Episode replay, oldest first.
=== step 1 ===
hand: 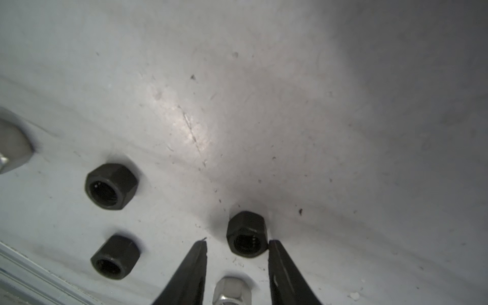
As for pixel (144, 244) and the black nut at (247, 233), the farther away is pixel (144, 244).
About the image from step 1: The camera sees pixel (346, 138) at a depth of 7.3 centimetres.
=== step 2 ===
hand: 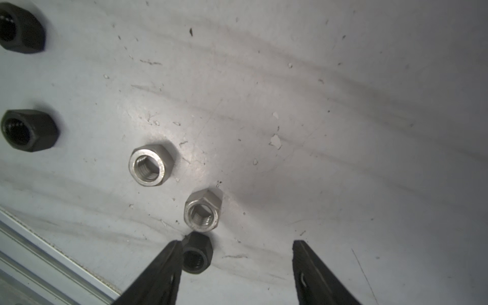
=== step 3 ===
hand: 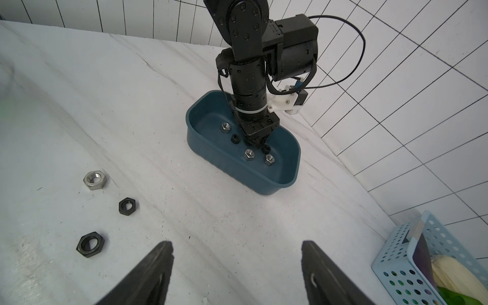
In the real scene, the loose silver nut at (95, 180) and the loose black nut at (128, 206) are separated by 6.5 centimetres, point to point.
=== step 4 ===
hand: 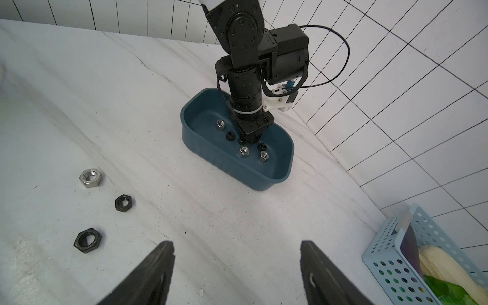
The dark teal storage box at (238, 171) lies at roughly 34.0 centimetres from the camera.
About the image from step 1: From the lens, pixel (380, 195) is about 8.1 centimetres away.
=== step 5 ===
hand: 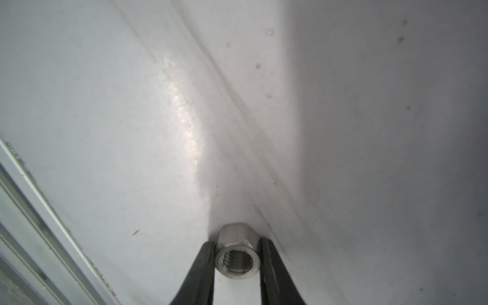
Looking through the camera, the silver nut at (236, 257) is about 9.2 centimetres away.
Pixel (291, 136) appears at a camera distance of 7.2 centimetres.
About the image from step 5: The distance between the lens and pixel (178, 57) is 6.3 centimetres.
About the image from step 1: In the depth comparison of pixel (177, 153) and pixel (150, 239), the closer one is pixel (177, 153).
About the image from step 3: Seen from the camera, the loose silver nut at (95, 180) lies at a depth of 26.2 centimetres.
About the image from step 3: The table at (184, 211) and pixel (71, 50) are 44.6 centimetres apart.
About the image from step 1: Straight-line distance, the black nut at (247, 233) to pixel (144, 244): 7.4 centimetres.
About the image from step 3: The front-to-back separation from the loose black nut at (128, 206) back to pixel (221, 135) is 15.9 centimetres.
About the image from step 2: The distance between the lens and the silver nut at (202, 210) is 11.9 centimetres.
